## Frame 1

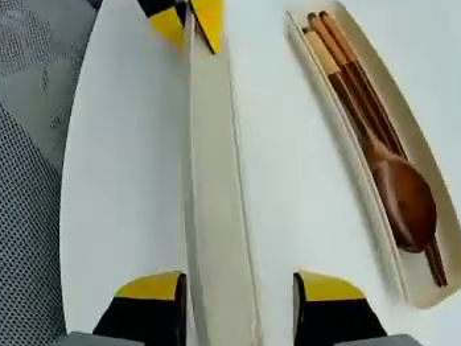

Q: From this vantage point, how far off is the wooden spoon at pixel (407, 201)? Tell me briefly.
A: Around 138 mm.
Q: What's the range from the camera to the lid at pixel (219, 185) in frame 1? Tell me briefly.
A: Looks like 142 mm.
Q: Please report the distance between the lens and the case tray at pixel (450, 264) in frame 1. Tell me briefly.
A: I'd say 124 mm.
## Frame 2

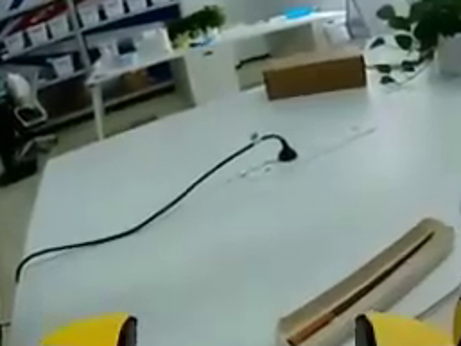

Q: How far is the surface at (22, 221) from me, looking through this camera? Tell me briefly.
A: It's about 2900 mm away.
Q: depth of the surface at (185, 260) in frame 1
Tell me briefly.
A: Its depth is about 160 mm.
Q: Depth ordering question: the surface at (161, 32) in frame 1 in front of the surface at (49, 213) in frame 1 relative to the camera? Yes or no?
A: yes
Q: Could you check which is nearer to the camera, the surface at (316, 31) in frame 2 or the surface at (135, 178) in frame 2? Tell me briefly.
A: The surface at (135, 178) in frame 2, it seems.
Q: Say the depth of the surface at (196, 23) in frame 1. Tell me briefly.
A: I'd say 163 mm.
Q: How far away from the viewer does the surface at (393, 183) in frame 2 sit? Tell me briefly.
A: Looks like 559 mm.
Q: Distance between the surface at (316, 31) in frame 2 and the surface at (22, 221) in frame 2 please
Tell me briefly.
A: Straight line: 3138 mm.
